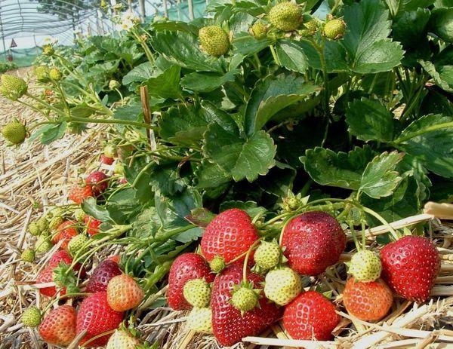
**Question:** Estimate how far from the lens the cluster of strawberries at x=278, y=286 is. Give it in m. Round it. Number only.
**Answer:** 0.43

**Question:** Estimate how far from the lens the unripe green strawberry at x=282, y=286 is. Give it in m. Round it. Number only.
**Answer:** 0.43

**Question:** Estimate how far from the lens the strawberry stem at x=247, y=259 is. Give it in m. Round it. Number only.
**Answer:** 0.44

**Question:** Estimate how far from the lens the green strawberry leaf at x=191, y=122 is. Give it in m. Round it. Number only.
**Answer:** 0.54

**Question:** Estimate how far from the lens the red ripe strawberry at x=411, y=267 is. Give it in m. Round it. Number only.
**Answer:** 0.42

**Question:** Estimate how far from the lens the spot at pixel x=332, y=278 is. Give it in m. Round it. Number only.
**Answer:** 0.48

